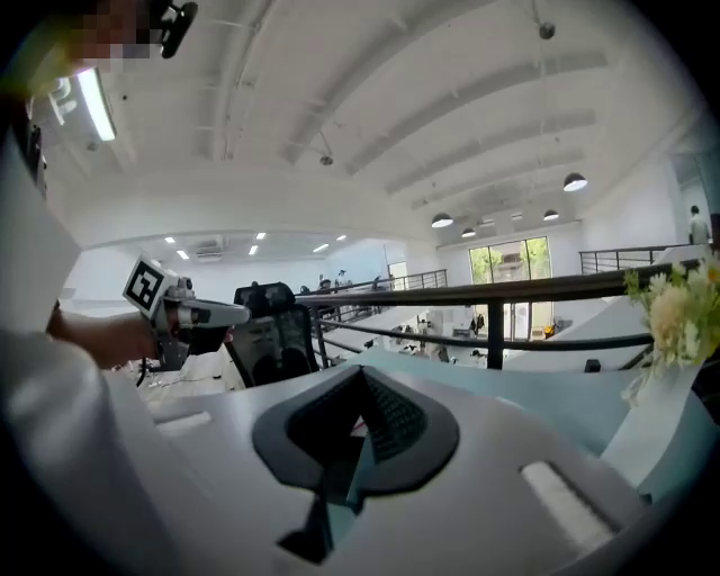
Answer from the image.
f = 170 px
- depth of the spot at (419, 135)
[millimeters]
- The depth is 2715 millimeters.
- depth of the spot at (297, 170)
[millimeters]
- The depth is 3002 millimeters.
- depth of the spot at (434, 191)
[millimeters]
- The depth is 4754 millimeters.
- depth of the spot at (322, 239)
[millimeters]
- The depth is 5015 millimeters.
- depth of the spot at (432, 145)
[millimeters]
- The depth is 3006 millimeters.
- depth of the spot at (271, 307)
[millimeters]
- The depth is 906 millimeters.
